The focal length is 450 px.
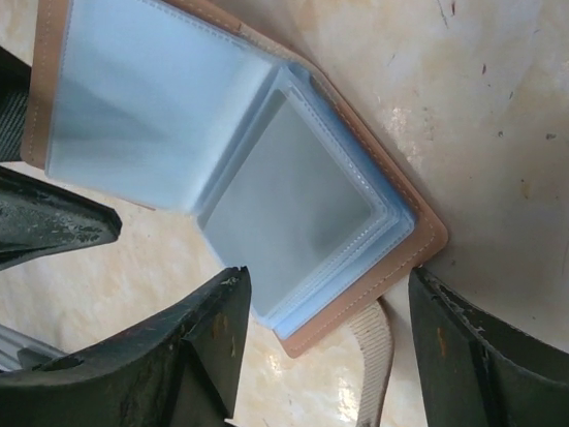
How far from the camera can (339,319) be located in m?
0.168

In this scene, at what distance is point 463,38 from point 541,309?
0.260 feet

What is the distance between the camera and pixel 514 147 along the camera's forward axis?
11.4 cm

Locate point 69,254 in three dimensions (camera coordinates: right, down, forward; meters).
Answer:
(-0.171, 0.033, 0.380)

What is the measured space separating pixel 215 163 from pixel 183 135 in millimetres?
17

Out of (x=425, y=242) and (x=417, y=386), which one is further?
(x=417, y=386)

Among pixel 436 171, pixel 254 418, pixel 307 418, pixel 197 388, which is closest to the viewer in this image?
pixel 197 388

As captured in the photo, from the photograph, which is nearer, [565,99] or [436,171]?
[565,99]

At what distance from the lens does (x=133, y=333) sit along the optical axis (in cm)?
9.4

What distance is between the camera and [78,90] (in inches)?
6.15

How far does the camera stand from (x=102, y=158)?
17.5cm

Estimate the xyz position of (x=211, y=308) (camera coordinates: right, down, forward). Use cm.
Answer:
(-1.7, 2.2, 10.6)

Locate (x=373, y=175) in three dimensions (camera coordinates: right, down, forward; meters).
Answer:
(0.028, -0.012, 0.138)

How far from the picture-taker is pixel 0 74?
17.7cm

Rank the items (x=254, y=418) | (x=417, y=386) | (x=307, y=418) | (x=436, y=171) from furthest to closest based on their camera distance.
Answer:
(x=254, y=418), (x=307, y=418), (x=417, y=386), (x=436, y=171)

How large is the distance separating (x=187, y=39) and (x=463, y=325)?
0.383ft

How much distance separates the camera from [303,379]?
0.209 metres

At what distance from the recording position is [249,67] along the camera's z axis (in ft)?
0.493

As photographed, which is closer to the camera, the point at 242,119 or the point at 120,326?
the point at 242,119

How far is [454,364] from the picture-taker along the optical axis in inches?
3.51

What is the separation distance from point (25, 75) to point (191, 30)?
77 millimetres

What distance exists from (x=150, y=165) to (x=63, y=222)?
0.037m
